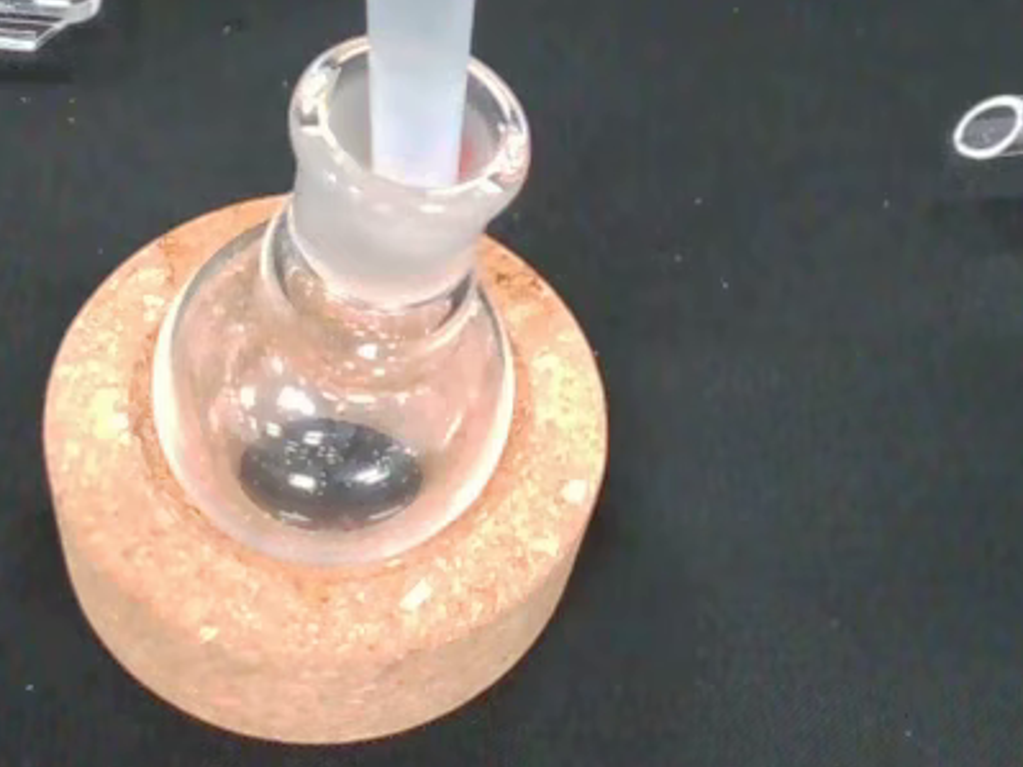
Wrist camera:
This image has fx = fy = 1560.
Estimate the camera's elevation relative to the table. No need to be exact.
22 centimeters
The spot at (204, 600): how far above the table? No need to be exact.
3 centimeters
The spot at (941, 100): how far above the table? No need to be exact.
0 centimeters
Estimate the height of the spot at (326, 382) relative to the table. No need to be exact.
5 centimeters
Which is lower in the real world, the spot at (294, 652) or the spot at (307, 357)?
the spot at (294, 652)
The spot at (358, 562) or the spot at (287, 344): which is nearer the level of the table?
the spot at (358, 562)
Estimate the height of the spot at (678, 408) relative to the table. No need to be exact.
0 centimeters
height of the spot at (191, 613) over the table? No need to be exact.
3 centimeters
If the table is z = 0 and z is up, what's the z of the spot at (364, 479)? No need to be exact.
4 centimeters
